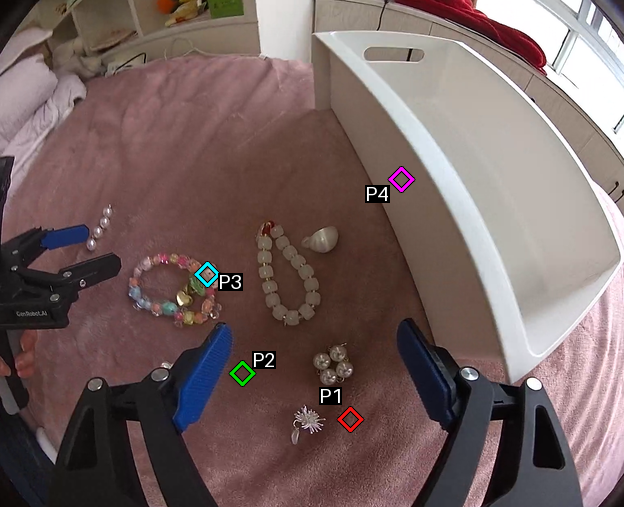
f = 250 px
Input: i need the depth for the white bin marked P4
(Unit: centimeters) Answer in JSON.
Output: {"estimate_cm": 14.6}
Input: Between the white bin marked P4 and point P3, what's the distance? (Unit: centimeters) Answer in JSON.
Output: {"estimate_cm": 15.4}
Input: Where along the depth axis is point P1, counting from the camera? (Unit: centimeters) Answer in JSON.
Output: {"estimate_cm": 13.8}
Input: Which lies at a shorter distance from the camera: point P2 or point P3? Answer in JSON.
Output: {"estimate": "point P2"}
